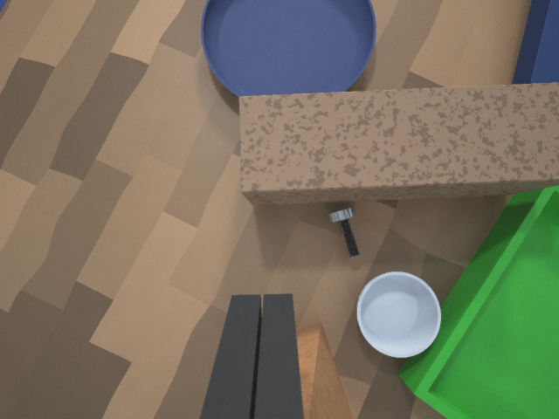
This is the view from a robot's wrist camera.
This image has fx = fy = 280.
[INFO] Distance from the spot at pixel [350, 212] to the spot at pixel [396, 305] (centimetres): 7.7
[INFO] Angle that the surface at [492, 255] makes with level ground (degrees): 90
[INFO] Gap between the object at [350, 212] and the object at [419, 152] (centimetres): 0.6
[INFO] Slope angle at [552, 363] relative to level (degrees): 0
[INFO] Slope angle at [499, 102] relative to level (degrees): 0
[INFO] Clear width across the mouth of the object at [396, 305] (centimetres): 5.2
